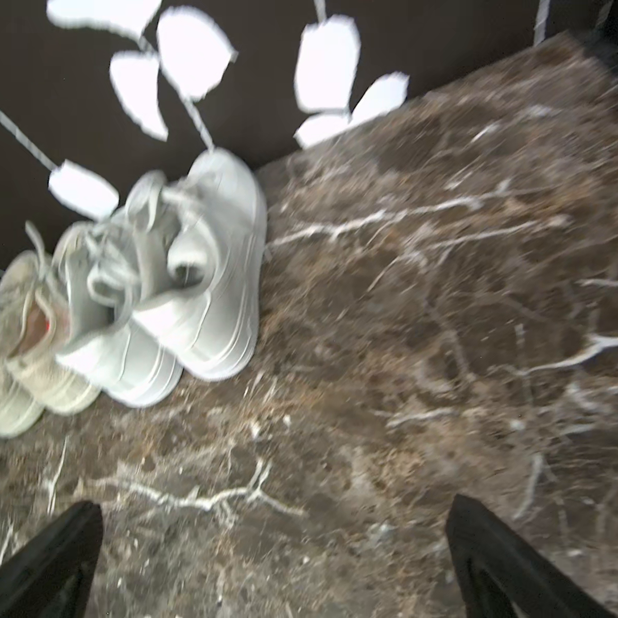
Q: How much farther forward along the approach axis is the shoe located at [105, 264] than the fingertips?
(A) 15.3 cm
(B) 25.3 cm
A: (B)
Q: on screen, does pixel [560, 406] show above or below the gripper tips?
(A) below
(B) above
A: (B)
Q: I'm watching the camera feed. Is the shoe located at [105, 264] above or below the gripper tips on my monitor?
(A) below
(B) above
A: (B)
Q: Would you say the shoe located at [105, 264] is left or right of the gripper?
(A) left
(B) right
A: (A)
